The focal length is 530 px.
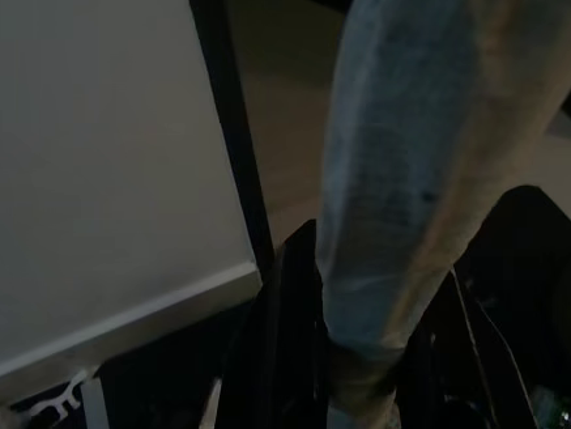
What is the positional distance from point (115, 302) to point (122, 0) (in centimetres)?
34.4

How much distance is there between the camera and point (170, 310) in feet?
2.04

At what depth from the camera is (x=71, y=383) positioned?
2.050 ft

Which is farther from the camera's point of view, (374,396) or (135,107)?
(135,107)

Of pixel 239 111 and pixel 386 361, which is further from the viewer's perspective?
pixel 239 111

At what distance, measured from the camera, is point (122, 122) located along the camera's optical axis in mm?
426

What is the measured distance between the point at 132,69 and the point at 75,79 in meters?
0.04

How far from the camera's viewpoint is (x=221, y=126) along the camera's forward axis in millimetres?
464

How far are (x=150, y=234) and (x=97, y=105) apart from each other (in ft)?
0.54

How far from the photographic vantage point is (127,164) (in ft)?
1.50

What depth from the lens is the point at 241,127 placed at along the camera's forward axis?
0.47 metres

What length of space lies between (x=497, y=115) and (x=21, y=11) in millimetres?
363

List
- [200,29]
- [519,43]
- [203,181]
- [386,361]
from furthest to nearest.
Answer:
1. [203,181]
2. [200,29]
3. [386,361]
4. [519,43]

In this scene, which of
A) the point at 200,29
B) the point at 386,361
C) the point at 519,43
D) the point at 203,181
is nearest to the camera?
the point at 519,43

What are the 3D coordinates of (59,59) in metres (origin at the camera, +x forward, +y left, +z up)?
(0.369, 0.157, 0.108)

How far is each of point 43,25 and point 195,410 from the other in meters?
0.41

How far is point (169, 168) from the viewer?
47.9cm

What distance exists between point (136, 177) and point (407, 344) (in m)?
0.43

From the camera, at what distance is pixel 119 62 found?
387 mm

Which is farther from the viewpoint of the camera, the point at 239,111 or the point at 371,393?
the point at 239,111

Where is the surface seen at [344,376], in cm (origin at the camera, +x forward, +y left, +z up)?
(7.7, -0.9, -2.3)

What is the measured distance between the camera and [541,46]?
44 millimetres

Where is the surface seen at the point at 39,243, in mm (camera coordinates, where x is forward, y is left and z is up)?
(487, 220, -26)
